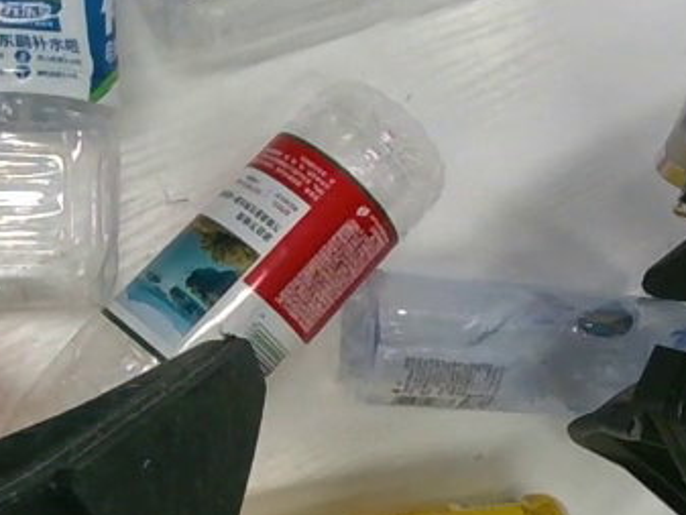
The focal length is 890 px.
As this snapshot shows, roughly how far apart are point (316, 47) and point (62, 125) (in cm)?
12.4

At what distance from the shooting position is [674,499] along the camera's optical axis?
32.6cm

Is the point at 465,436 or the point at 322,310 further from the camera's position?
the point at 465,436

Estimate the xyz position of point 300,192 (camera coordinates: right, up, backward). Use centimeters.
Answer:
(-1.4, 2.3, -32.5)

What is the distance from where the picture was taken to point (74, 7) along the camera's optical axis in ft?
1.005

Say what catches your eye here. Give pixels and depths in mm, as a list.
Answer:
- red-labelled bottle (273,243): 319 mm

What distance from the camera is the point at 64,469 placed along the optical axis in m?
0.096

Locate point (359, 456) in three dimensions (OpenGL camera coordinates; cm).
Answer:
(0.8, -8.5, -38.4)

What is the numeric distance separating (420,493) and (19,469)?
31.1 centimetres

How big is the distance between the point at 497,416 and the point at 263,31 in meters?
0.196

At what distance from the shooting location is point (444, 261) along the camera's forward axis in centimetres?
39.8

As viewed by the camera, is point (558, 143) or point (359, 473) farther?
point (558, 143)

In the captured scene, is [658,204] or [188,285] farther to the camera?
[658,204]

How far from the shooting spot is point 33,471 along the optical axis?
0.096 meters

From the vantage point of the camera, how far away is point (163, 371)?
0.427 feet

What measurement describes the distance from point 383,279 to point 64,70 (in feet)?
0.499

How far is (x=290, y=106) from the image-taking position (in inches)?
15.15

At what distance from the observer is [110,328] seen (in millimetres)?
320
